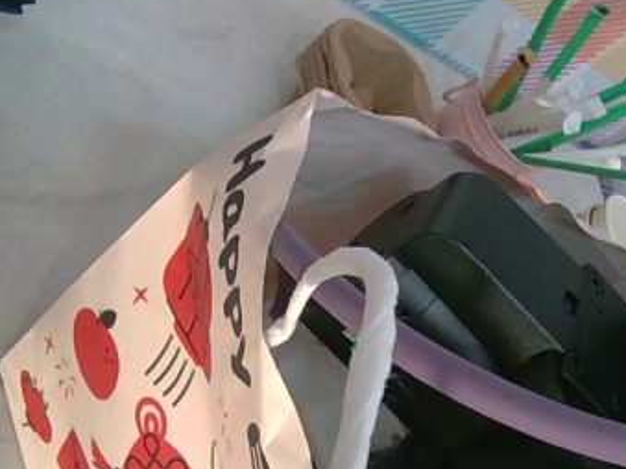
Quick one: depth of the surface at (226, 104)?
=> ~56.5 cm.
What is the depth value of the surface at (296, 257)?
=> ~16.5 cm.
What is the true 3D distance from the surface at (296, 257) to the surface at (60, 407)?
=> ~16.8 cm.
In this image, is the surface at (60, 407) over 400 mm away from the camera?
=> No.
